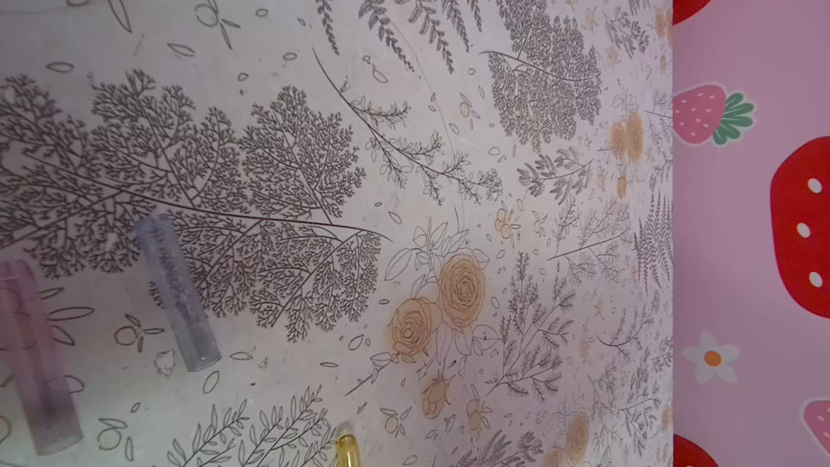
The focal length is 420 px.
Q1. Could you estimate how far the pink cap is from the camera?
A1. 108 mm

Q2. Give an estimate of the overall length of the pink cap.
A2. 48 mm

